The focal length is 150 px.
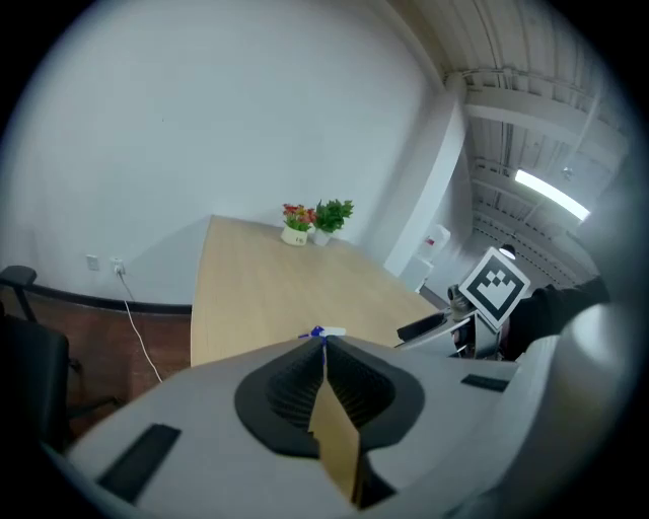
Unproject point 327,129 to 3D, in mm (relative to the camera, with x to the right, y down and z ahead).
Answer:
(13, -916, 885)

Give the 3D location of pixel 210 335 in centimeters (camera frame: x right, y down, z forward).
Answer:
(-20.4, 13.5, 21.7)

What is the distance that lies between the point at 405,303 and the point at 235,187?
1121 millimetres

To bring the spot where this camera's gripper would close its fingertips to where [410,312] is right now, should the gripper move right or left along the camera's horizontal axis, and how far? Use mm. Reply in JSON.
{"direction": "right", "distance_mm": 360}

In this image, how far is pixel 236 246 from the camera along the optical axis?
52.9 centimetres

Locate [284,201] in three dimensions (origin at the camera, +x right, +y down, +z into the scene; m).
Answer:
(-0.285, -0.405, 1.011)

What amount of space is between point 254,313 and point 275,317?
0.157ft

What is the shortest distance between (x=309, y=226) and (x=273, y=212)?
38.9cm

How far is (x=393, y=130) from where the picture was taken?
45.21 inches

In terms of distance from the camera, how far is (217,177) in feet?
2.33

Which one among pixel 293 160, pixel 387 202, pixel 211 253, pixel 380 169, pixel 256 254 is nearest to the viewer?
pixel 211 253

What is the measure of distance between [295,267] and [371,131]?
132.9 centimetres

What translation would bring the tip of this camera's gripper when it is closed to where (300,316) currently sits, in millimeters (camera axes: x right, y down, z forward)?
(-67, 87, 244)

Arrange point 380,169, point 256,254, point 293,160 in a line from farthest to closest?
point 380,169 → point 293,160 → point 256,254

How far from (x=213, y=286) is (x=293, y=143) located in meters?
0.97

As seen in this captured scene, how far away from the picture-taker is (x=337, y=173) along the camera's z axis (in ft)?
3.68

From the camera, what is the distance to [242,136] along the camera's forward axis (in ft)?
2.19

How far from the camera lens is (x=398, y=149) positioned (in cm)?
130.1

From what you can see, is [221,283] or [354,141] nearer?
[221,283]

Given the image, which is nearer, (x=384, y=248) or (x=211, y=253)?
(x=211, y=253)

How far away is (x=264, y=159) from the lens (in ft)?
2.63

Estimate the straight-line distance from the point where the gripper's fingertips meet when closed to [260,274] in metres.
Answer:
0.39

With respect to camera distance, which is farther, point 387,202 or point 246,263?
point 387,202

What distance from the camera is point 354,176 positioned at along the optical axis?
4.009 feet

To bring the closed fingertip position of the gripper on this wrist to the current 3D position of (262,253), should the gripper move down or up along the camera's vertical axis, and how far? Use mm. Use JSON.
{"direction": "up", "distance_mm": 73}

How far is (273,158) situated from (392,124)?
3.956 ft

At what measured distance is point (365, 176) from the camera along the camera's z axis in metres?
1.28
